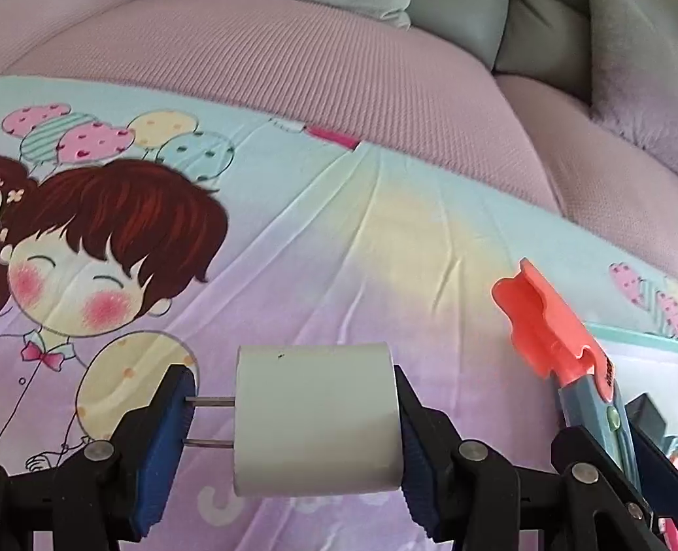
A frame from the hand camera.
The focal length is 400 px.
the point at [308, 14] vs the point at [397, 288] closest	point at [397, 288]
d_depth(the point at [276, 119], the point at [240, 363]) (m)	0.240
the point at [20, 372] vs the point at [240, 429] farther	point at [20, 372]
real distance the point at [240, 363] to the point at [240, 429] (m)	0.018
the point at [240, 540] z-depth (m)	0.144
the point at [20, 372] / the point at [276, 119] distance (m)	0.287
